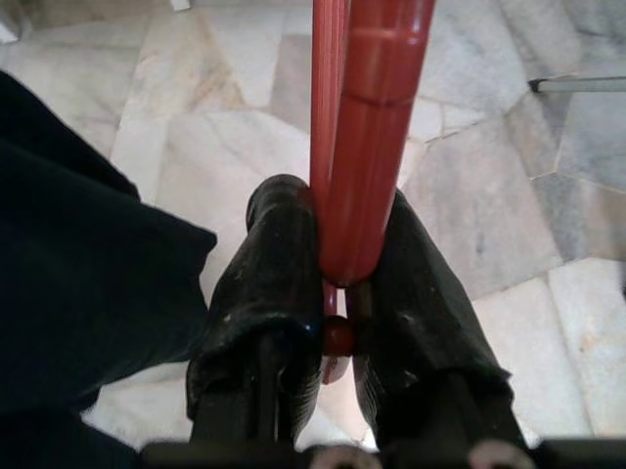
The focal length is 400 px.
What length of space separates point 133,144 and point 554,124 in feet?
2.785

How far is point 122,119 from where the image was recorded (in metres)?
0.824

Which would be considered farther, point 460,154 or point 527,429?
point 460,154

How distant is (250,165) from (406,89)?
743mm

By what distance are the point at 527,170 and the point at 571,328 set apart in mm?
297

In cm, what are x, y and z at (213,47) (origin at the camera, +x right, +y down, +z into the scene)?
(-21.6, -39.3, 86.1)

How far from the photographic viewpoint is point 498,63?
0.828m

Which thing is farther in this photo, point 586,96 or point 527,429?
point 586,96

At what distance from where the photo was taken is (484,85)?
0.815 meters

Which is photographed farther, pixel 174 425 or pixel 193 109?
pixel 193 109

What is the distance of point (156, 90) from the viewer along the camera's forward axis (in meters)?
0.838

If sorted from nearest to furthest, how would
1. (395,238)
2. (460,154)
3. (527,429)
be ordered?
(395,238)
(527,429)
(460,154)

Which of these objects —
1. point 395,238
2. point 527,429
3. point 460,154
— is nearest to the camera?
point 395,238

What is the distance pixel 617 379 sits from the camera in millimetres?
653

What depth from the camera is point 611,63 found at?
2.689 ft

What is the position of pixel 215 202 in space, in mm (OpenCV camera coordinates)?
(-189, -49, 771)

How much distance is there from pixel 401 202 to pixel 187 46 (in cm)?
92.6

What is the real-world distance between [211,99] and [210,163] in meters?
0.146

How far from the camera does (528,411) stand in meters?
0.643

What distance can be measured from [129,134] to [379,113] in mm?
865

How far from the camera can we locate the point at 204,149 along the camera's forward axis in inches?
31.51

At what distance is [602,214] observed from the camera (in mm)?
731

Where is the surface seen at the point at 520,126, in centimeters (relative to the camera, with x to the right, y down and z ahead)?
(41.4, -20.2, 78.5)
